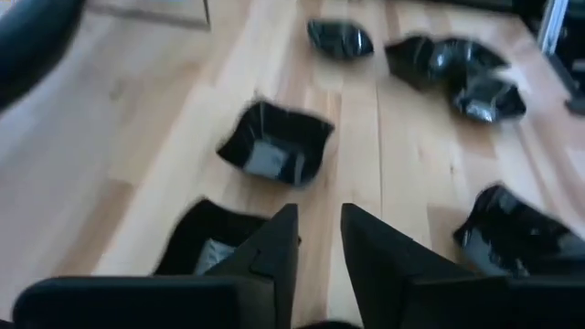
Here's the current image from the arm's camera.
the square black dish seen at (272, 147) sideways distance from gripper: Left 3 centimeters
approach-axis distance from the jaw tips to the square black dish seen at (272, 147): 20 centimeters
